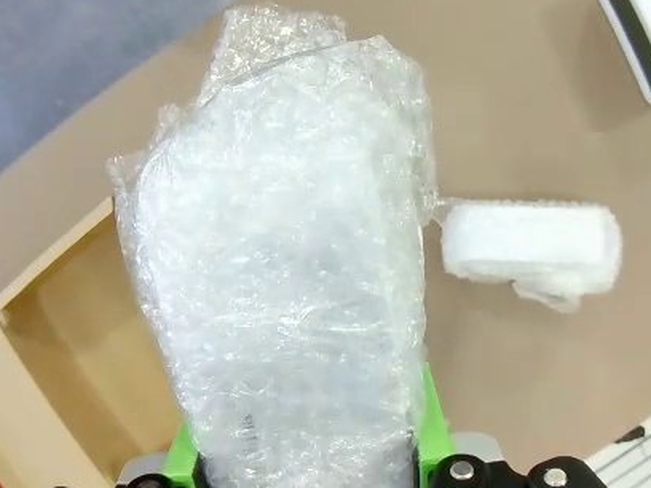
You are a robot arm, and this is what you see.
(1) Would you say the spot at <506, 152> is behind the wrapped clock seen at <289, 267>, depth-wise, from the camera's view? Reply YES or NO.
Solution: YES
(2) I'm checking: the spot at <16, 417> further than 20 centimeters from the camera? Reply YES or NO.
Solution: YES
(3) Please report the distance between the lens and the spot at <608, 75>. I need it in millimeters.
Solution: approximately 520 millimeters
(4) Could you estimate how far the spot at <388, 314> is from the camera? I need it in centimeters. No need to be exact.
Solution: approximately 11 centimeters
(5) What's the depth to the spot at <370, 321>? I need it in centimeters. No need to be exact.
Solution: approximately 11 centimeters
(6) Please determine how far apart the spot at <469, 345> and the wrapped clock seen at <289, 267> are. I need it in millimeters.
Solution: approximately 479 millimeters
